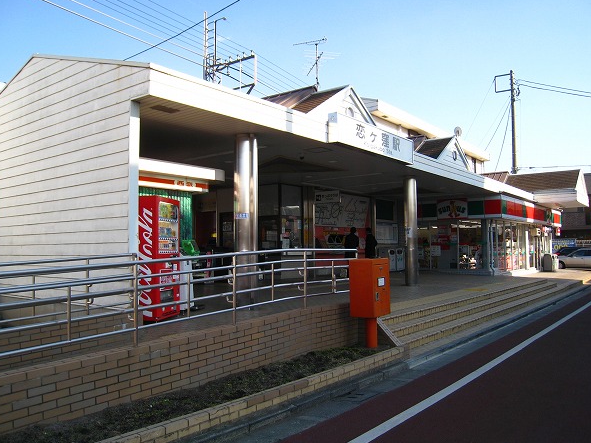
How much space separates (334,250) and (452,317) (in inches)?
159

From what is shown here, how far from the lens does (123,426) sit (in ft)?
15.0

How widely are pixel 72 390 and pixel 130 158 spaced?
147 inches

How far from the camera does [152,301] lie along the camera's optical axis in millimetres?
7790

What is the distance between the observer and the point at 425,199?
23.3m

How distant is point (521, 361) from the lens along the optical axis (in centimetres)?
797

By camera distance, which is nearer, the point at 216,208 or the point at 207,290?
the point at 207,290

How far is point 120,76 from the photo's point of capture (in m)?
7.74

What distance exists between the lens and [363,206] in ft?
70.9

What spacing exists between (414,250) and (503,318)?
3.79m

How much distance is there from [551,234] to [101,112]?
31.3m

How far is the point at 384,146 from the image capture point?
12161 millimetres

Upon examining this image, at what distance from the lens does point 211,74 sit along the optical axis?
27.8m

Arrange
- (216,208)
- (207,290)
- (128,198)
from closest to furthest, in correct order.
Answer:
(128,198), (207,290), (216,208)

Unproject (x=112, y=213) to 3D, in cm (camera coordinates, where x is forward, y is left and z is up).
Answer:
(765, 276, 12)

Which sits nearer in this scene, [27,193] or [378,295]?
[378,295]

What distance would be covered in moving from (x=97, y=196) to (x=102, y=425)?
4289 mm

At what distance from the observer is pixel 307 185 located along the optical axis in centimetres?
1774

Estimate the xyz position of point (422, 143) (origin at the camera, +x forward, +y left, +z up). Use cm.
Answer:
(1815, -455, 279)

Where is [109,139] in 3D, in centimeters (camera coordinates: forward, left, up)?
(782, 286, 126)

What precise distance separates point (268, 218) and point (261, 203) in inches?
23.9

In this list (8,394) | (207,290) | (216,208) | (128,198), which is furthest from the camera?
(216,208)

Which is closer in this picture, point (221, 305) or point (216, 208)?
point (221, 305)
